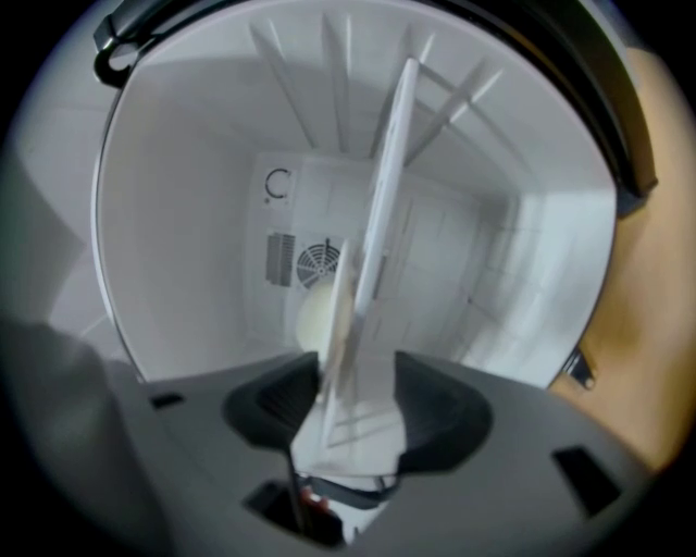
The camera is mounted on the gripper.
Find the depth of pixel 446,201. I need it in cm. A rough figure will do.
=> Around 22 centimeters.
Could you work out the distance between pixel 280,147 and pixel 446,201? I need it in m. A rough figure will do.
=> Somewhere around 0.26 meters.
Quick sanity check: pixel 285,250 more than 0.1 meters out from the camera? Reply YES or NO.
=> YES.
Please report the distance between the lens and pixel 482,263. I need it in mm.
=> It's 214 millimeters away.
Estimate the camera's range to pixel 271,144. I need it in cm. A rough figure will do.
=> It's roughly 17 centimeters from the lens.
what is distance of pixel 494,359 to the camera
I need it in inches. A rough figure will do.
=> It's roughly 6 inches from the lens.
